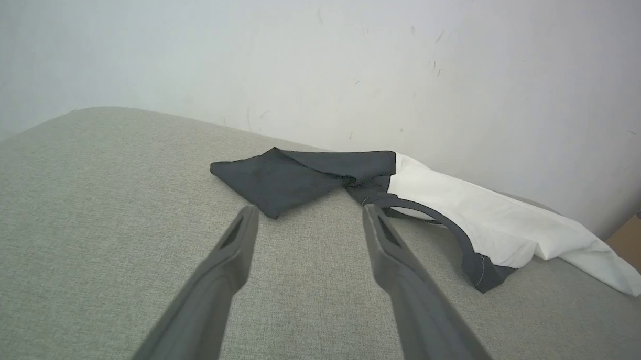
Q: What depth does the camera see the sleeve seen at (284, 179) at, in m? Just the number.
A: 0.338
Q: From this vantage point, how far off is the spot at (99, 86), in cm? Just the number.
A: 58.0
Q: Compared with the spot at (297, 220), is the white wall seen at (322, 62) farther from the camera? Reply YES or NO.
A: YES
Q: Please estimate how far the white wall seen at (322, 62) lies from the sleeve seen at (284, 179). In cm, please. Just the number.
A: 35.8
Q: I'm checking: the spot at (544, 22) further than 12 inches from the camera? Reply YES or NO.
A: YES
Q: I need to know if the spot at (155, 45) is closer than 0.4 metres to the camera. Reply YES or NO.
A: NO
